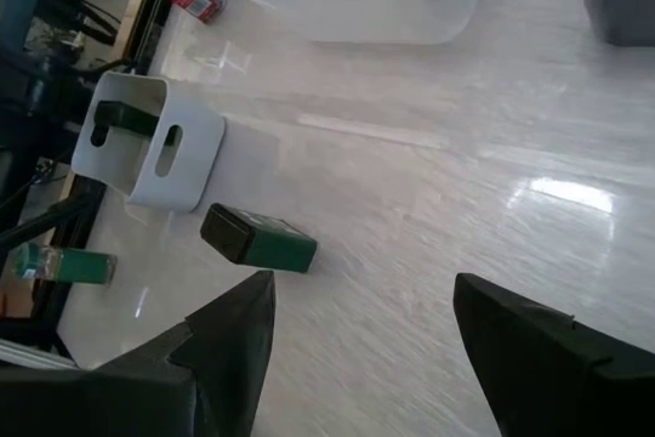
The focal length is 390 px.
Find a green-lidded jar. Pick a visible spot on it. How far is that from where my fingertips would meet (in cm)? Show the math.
Where the fingertips would meet: pixel (367, 288), depth ≈ 10.9 cm
Green-lidded jar: pixel (61, 265), depth ≈ 51.9 cm
Ahead = object depth - fingertip depth = 51.9 - 10.9 = 41.0 cm
Right of the fingertips ≈ -36.8 cm
Down from the fingertips ≈ 4.0 cm
Total distance = sqrt(ahead^2 + right^2 + down^2) = sqrt(41.0^2 + (-36.8)^2 + 4.0^2) = 55.2 cm
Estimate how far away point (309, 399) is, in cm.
32.3
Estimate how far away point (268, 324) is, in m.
0.103
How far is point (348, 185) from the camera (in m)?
0.344
